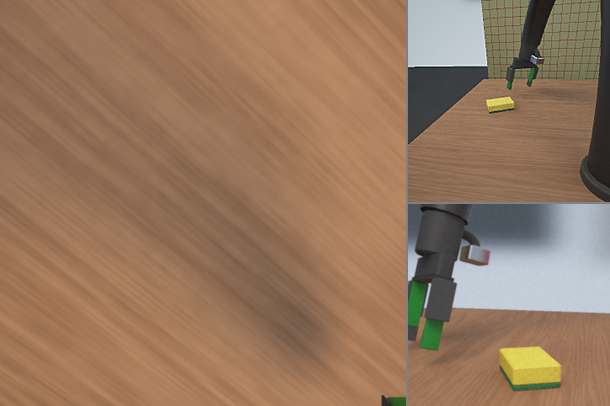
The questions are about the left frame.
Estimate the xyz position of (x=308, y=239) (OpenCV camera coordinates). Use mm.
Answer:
(29, 10, 146)

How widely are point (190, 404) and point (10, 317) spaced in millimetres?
59

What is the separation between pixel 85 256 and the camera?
0.140 metres

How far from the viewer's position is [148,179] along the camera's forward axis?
136 mm

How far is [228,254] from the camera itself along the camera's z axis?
144 millimetres

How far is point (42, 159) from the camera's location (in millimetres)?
132

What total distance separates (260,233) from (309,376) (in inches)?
1.91

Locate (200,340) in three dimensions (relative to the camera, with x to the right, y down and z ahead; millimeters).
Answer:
(-1, 40, 150)

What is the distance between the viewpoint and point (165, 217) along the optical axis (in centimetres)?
13.9

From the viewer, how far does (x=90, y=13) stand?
124mm

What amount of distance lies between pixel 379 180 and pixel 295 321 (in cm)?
4.7

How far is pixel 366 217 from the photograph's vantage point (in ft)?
0.479

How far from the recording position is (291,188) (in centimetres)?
14.1

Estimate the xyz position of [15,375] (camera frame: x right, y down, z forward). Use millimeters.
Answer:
(-54, 49, 147)

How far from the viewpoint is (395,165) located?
5.63 inches
